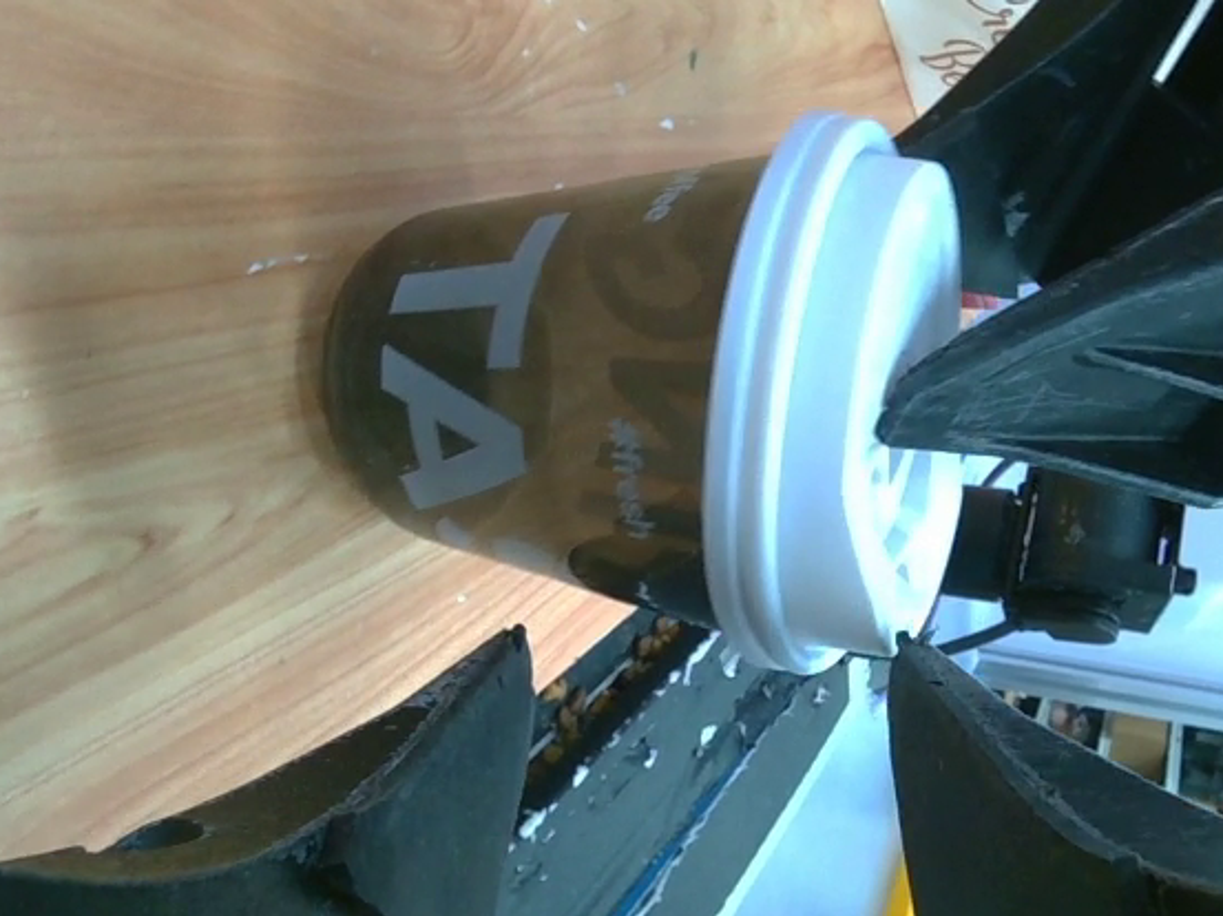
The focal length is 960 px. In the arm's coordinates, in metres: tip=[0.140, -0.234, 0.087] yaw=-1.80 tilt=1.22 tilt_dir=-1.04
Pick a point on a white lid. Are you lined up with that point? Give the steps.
White lid: at (828, 509)
Spot straight below the gripper: (330, 589)
Error right in the image ≈ -0.011 m, ignoring height (the point only appears right of the landing spot because of the viewpoint)
Error up in the image ≈ 0.025 m
Image right, in the arm's axes = (cos(yaw), sin(yaw)) = (cos(-1.80), sin(-1.80)) = (-0.227, -0.974)
Image up, in the arm's axes = (-sin(yaw), cos(yaw)) = (0.974, -0.227)
Move = error right × image right + error up × image up = -0.011 × (-0.227, -0.974) + 0.025 × (0.974, -0.227) = (0.027, 0.005) m
Goal = tip + move = (0.140, -0.234) + (0.027, 0.005) = (0.167, -0.229) m
Length of the move = √(0.027² + 0.005²) = 0.027 m
Lined up (within 0.02 m)? 0.027 ≥ 0.02, so no
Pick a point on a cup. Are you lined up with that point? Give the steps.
Cup: at (620, 348)
Spot straight below the gripper: (330, 589)
Error right in the image ≈ -0.011 m, ignoring height (the point only appears right of the landing spot because of the viewpoint)
Error up in the image ≈ 0.046 m
Image right, in the arm's axes = (cos(yaw), sin(yaw)) = (cos(-1.80), sin(-1.80)) = (-0.227, -0.974)
Image up, in the arm's axes = (-sin(yaw), cos(yaw)) = (0.974, -0.227)
Move = error right × image right + error up × image up = -0.011 × (-0.227, -0.974) + 0.046 × (0.974, -0.227) = (0.047, 0.000) m
Goal = tip + move = (0.140, -0.234) + (0.047, 0.000) = (0.187, -0.234) m
Length of the move = √(0.047² + 0.000²) = 0.047 m
Lined up (within 0.02 m)? 0.047 ≥ 0.02, so no
